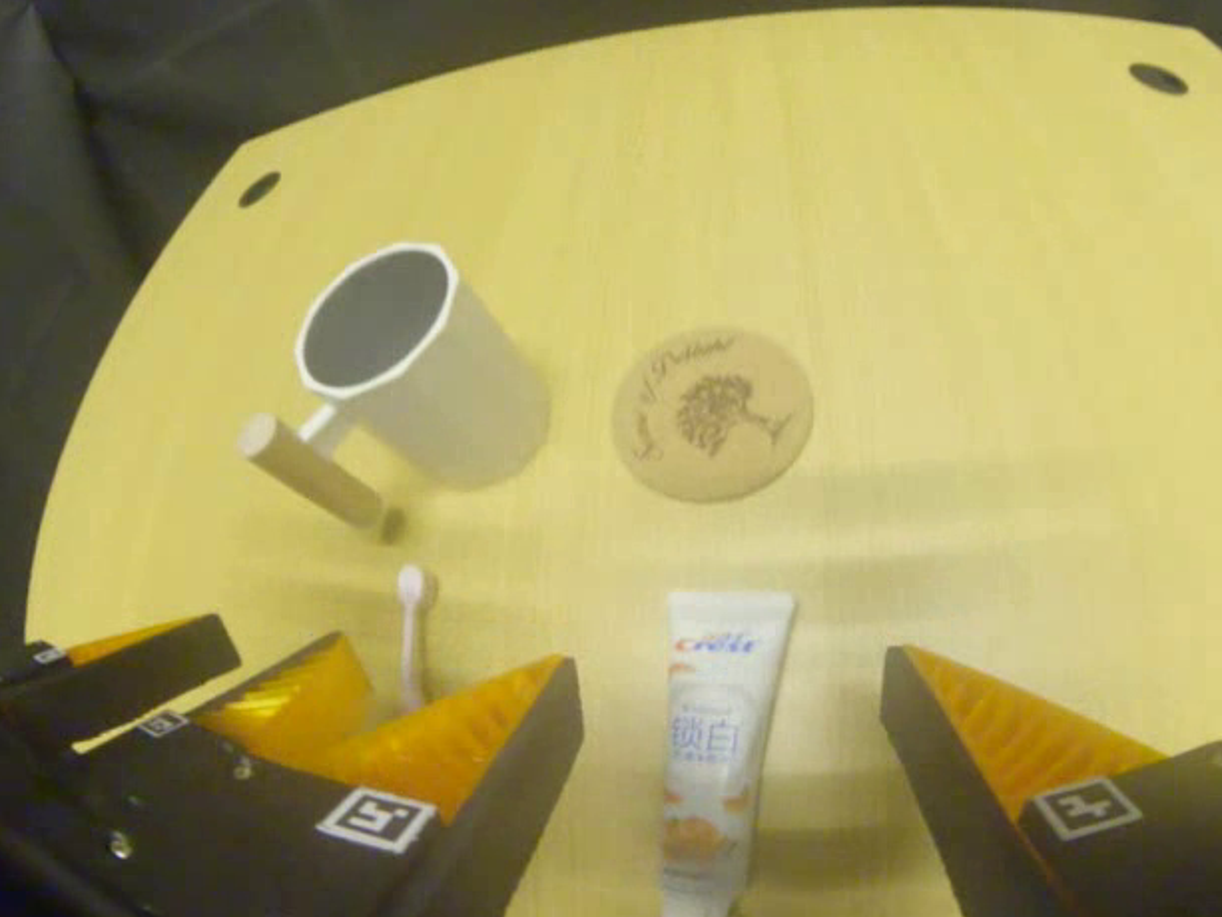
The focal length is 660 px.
> Can I get the width of the round cork coaster in cm? Digits only.
9.5
> Depth to the cup, please. In cm, please. Digits only.
22.1
> How far away does the round cork coaster sit from the point where this was shot in cm? Digits only.
31.0
